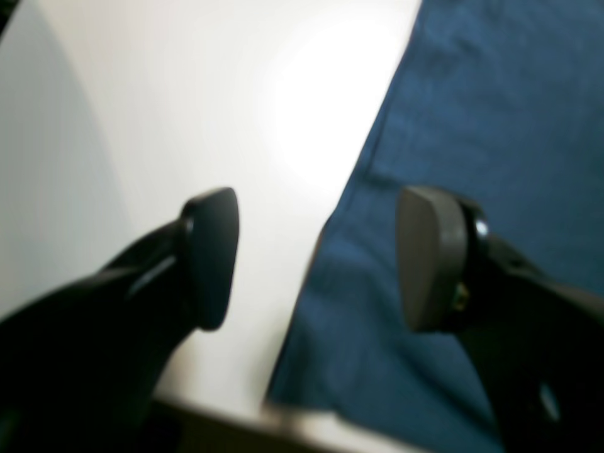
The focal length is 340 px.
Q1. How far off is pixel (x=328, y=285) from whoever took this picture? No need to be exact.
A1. It's roughly 220 mm from the lens.

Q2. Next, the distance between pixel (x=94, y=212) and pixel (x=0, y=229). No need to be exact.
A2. About 56 mm.

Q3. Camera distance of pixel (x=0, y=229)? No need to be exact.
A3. About 218 mm from the camera.

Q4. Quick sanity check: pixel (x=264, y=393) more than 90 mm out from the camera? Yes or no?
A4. yes

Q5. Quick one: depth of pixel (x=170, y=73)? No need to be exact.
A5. Depth: 236 mm.

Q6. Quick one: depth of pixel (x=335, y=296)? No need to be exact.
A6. Close to 219 mm.

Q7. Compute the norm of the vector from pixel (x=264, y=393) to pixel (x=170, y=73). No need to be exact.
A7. 218 mm

